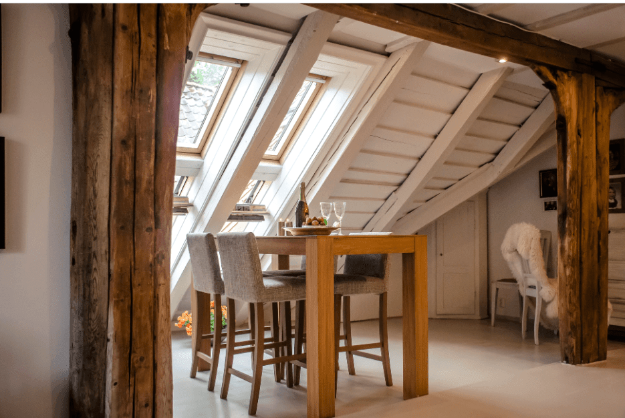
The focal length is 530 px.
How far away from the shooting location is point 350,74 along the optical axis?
3977mm

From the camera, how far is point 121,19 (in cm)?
209

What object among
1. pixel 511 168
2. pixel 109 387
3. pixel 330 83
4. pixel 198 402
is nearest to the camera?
pixel 109 387

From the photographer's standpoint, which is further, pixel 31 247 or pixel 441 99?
pixel 441 99

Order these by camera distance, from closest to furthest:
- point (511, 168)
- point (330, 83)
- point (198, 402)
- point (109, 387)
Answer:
point (109, 387) < point (198, 402) < point (330, 83) < point (511, 168)

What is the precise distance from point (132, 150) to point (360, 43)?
2163 millimetres

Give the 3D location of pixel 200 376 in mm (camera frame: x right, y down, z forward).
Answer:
(-772, 1161, 3639)

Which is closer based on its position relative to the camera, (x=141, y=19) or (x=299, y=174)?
(x=141, y=19)

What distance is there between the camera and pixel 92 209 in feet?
7.04

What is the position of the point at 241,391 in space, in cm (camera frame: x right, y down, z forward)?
(-44, 114, 329)

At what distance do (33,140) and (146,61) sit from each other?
2.01ft

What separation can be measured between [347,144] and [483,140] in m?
1.65

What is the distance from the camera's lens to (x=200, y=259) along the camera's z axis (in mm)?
3393

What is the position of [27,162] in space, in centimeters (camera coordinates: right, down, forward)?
(-122, -20, 224)

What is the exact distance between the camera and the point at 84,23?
7.19 ft

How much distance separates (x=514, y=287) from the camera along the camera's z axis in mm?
5281

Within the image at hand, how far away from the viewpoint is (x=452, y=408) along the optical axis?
2.83 m

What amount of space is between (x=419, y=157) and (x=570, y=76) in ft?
4.77

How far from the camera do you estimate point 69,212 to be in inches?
91.3

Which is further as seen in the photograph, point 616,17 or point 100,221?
point 616,17

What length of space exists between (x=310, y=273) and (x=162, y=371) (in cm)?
89

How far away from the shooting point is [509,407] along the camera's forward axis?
2.84 m

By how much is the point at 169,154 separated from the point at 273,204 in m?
2.44
